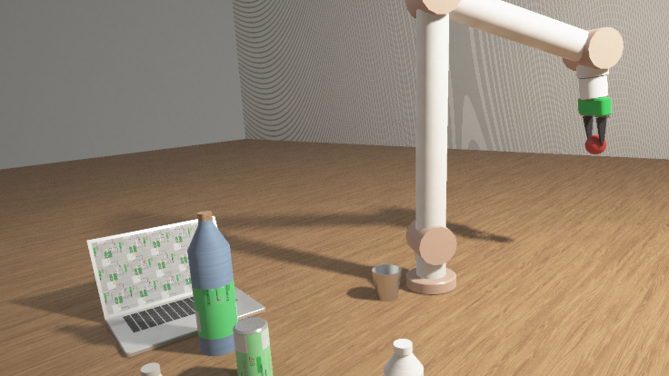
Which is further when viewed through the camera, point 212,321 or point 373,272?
point 373,272

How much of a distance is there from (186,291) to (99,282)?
219mm

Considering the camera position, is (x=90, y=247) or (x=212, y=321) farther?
(x=90, y=247)

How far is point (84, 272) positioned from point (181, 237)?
48.6 cm

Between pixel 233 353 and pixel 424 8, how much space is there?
0.915m

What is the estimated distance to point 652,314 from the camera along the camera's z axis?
1101 millimetres

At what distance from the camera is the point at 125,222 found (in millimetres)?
2320

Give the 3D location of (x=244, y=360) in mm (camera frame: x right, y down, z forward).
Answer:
(-167, 323, 914)

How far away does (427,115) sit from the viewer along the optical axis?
123.2 cm

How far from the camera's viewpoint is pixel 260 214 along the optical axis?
2.305 metres

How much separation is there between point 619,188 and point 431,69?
5.691 ft

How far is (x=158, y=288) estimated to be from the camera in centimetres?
134.0

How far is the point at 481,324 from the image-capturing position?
111.4 cm

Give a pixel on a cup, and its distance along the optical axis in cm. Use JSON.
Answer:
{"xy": [386, 282], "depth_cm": 125.3}

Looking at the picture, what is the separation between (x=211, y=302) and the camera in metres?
1.038

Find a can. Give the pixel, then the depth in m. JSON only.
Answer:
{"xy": [253, 352], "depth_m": 0.910}

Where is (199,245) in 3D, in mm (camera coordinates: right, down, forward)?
(-279, 120, 1024)

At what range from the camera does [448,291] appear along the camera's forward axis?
129.8cm
